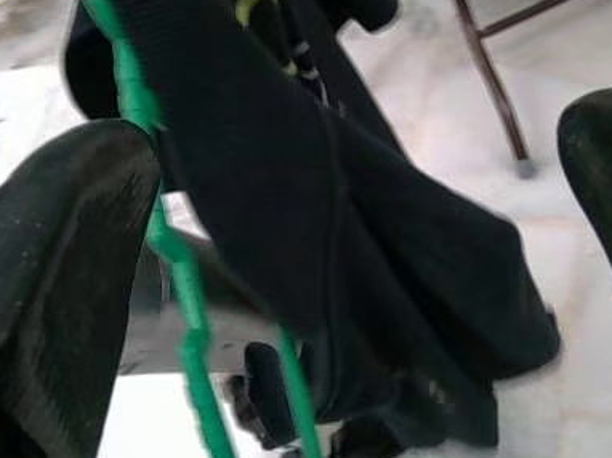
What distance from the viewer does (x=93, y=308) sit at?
73mm

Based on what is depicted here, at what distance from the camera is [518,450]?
78.6 centimetres

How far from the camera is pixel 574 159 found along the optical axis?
102 mm

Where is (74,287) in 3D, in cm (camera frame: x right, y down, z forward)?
(-2.5, 0.6, 6.9)

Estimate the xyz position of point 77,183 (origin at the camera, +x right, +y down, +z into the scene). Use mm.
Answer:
(-26, -5, 74)

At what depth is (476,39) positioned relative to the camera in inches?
40.40

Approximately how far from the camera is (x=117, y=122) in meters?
0.094

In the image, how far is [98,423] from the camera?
2.97 inches

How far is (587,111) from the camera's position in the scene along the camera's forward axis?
0.321 feet

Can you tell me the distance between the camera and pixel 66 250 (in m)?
0.068

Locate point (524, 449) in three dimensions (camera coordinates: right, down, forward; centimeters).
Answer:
(25.8, 25.9, 78.5)

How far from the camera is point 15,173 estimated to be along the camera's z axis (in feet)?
0.257

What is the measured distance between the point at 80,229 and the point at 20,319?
12 mm
